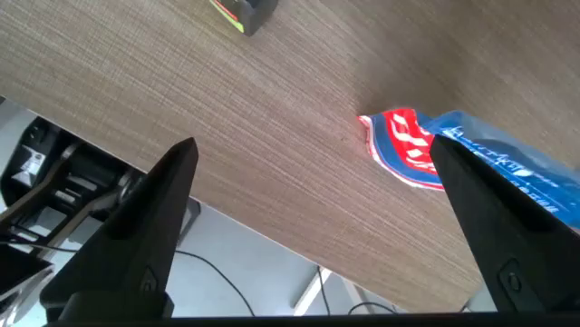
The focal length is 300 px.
From the camera's point of view, which is nearer: point (152, 95) or point (274, 215)?
a) point (274, 215)
b) point (152, 95)
b
So how far away from us is point (223, 200) in this picture?
a) 285mm
b) 132mm
c) 614mm
a
how far is it point (152, 95) to point (223, 200)
a) 112mm
b) 62mm
a
What's the distance from my viewpoint to point (300, 146)?
a) 595mm
b) 283mm
c) 1250mm
b
Tell me the distance from the camera to point (241, 84).
a) 261mm
b) 183mm
a
In this picture, how far from the camera is point (331, 36)?
a) 260mm
b) 427mm
a
